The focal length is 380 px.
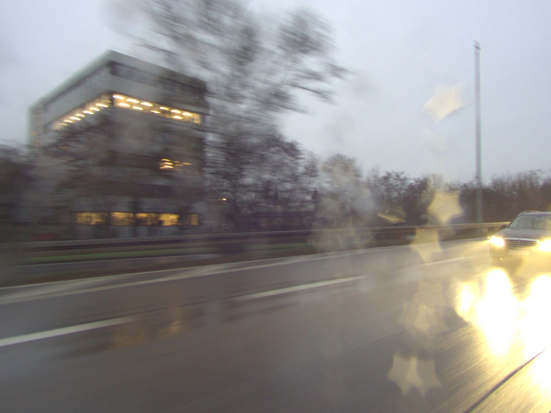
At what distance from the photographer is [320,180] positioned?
154 ft

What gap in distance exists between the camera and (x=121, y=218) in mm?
30969

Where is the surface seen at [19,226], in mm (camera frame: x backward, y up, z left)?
(-25298, -1257, 17108)

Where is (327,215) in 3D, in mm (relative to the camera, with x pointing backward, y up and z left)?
(-44778, -990, -6152)

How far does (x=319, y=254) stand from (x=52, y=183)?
2243 cm

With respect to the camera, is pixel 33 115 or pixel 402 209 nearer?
pixel 402 209

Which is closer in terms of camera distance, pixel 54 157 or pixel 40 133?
pixel 54 157

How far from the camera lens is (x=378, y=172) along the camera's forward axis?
5841 centimetres

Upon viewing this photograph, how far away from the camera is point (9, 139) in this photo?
85.0 feet

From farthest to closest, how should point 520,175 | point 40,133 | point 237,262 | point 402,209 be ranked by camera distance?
point 40,133 > point 402,209 > point 520,175 > point 237,262

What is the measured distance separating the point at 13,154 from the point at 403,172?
162 feet

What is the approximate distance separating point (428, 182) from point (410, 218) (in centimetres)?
1109

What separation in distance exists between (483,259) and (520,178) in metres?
31.2

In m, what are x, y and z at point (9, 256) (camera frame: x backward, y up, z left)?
(-7.68, -0.99, 5.42)

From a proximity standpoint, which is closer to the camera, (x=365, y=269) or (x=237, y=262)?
(x=365, y=269)

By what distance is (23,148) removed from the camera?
26.4m

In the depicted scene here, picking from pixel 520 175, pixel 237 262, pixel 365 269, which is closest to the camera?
pixel 365 269

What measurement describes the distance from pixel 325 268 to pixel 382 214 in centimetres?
4675

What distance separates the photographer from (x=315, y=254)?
1216cm

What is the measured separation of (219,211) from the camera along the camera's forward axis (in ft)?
54.2

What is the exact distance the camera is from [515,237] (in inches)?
421

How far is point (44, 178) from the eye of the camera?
24.5 metres

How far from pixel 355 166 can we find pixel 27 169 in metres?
32.1
